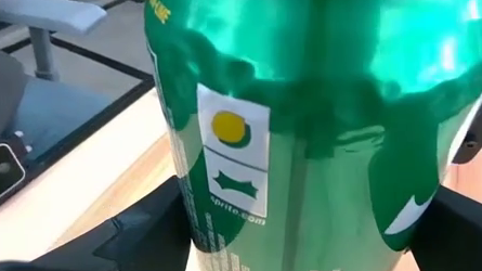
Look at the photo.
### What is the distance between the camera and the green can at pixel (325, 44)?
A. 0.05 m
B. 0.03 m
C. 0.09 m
A

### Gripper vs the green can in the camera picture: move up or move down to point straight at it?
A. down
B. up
B

